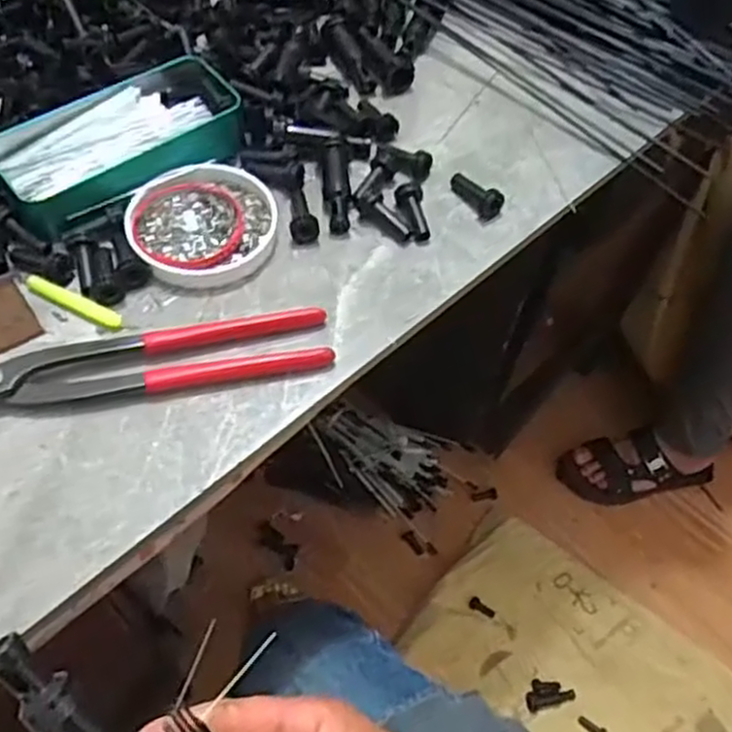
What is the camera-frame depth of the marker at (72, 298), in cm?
42.1
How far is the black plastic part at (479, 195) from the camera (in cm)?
48.2
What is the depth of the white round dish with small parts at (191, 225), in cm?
45.2
